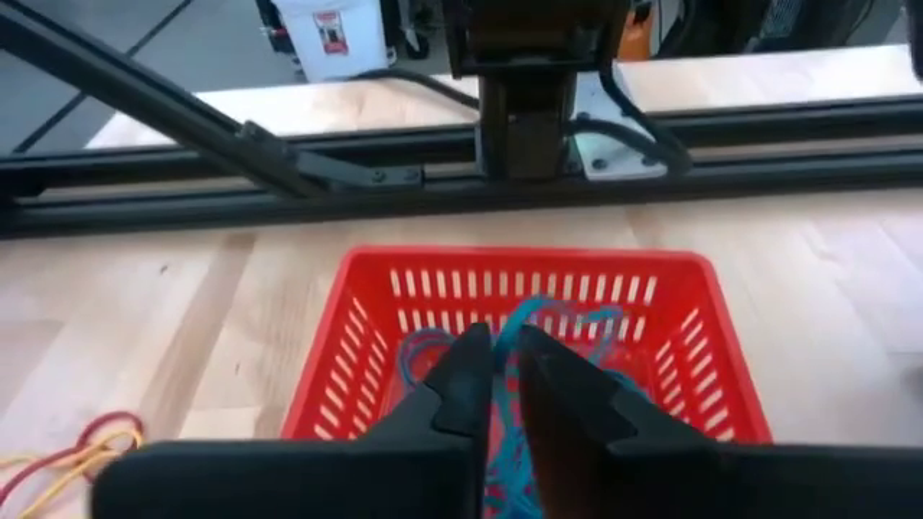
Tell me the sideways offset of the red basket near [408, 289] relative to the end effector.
left 3.7 centimeters

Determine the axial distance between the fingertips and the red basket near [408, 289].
about 10.8 centimeters

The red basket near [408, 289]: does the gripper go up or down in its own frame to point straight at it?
down

